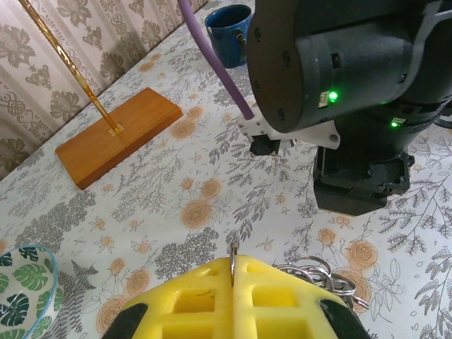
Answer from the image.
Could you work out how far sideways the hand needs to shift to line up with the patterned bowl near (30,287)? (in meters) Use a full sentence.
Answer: To be in line with the patterned bowl near (30,287), the fingertips should slide 0.247 meters left.
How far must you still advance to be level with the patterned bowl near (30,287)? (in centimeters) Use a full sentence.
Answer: Only counting the approach direction, the patterned bowl near (30,287) is forward of the fingertip plane by 16.9 centimeters.
